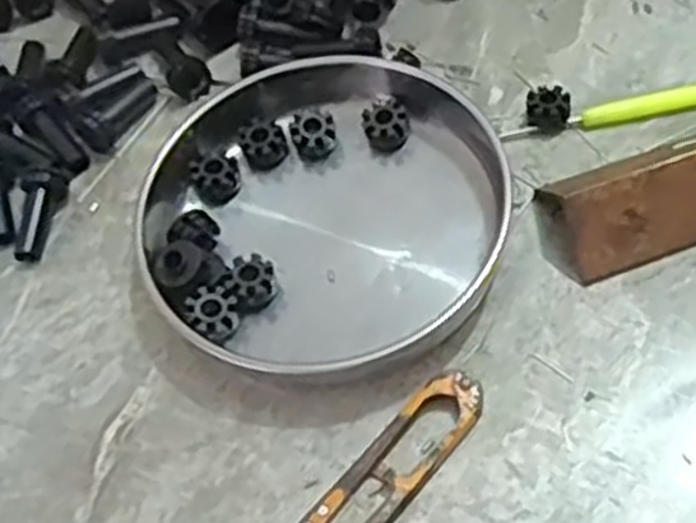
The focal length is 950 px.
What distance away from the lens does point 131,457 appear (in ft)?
1.172

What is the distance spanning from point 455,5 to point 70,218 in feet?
0.649

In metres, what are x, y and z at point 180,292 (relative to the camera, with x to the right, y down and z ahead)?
(-0.060, 0.012, 0.369)

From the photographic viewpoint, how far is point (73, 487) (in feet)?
1.166

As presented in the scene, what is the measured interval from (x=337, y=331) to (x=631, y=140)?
0.151 metres

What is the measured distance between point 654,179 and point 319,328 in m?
0.142

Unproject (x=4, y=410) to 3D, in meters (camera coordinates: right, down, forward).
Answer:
(-0.124, 0.055, 0.376)

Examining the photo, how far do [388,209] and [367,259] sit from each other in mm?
27

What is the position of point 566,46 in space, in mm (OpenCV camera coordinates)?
(101, -99, 430)

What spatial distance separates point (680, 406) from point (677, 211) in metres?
0.078

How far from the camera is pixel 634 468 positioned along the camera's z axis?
1.059 ft

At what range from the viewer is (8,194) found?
42.5 cm

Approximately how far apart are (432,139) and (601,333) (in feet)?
0.380

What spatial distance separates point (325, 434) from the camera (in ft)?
1.147

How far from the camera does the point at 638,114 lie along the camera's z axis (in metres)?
0.398

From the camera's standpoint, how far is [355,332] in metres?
0.368

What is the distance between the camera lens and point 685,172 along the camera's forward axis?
0.356 meters

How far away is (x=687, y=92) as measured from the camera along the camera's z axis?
39.7 cm
